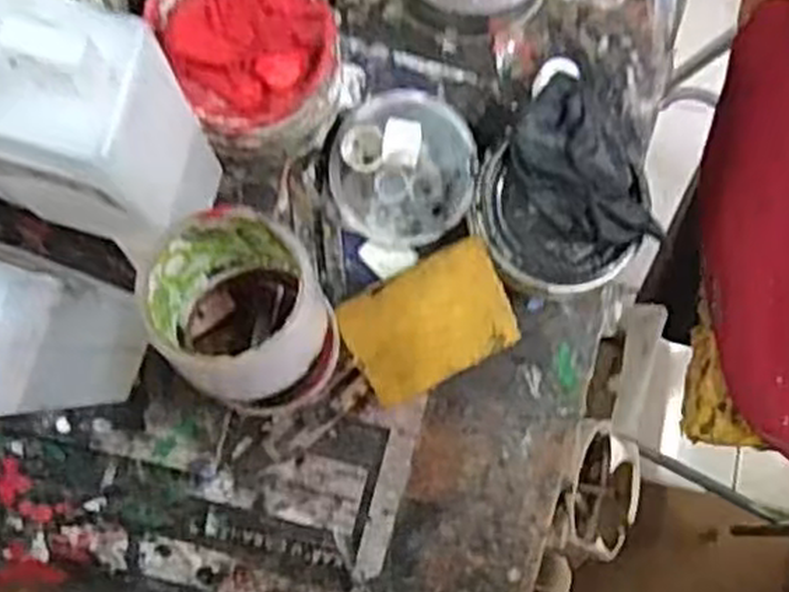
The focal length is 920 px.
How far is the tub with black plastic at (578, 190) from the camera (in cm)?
54.7
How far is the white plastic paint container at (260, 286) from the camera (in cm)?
49.9
